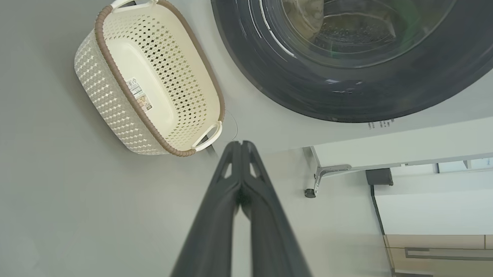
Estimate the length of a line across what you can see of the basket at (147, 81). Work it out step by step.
Physical size ≈ 24.5 cm
Endpoints: (99, 111), (201, 49)
Size in pixels = √((201 − 99)² + (111 − 49)²) = 119 px
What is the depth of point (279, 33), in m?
0.465
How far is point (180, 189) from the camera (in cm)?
58.4
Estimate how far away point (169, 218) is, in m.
0.538
